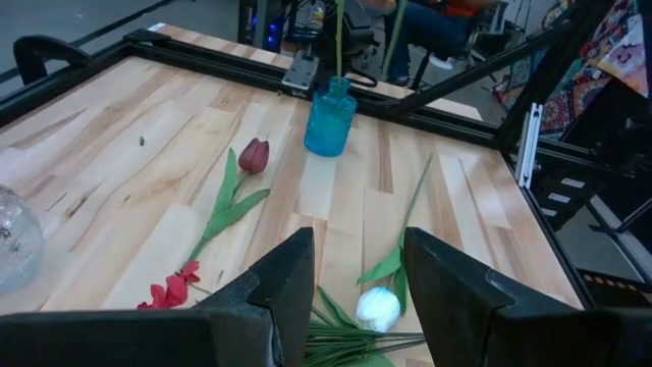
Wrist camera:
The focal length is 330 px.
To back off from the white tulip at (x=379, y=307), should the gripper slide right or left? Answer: left
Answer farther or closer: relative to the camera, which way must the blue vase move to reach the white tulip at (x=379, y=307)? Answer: closer
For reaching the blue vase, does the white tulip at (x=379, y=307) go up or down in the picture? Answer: up
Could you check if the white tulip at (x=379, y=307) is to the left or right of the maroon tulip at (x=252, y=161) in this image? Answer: right
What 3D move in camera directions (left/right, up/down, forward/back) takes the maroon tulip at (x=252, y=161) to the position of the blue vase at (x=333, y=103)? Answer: right 10.2 cm, up 8.6 cm, forward 5.4 cm
